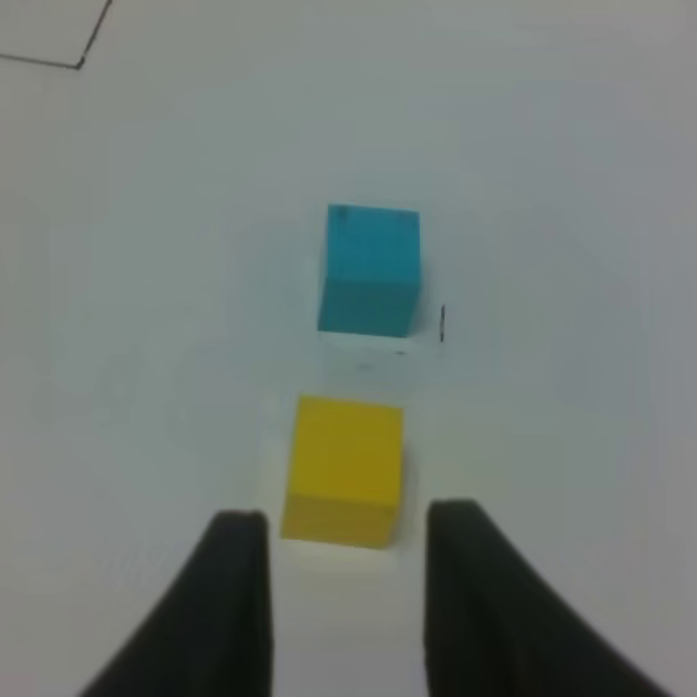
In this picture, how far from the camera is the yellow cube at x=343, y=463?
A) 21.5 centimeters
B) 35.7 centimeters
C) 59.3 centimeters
B)
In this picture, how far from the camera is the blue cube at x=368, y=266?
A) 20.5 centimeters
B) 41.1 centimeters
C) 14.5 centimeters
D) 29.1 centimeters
B)
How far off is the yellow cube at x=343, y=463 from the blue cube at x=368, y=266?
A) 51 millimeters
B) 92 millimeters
B)
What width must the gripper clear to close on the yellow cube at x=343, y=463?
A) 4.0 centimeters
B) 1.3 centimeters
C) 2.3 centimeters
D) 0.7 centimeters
A)
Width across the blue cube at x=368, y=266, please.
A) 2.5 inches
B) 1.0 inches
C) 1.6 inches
C)
